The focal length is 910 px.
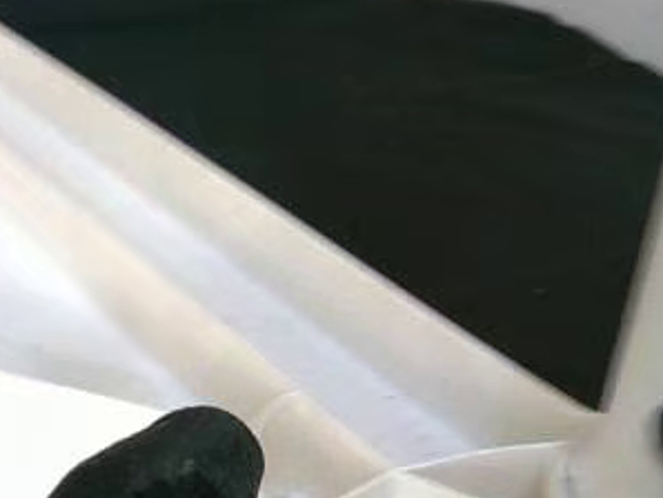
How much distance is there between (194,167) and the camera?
34.9 cm

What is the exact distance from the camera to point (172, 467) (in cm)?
8.4

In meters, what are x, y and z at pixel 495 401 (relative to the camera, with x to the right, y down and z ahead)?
(0.046, 0.043, 0.250)

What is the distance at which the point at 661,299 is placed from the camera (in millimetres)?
175

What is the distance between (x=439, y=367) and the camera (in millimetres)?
265

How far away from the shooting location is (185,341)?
10.54 inches

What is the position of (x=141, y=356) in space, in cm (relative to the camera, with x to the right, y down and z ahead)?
(-5.4, 3.2, 27.5)

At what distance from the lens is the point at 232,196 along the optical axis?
1.096 ft

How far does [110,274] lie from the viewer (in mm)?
294

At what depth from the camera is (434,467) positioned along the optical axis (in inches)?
8.29

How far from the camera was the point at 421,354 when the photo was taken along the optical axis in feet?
0.883

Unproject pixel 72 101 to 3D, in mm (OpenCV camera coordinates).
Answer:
(-105, -61, 406)
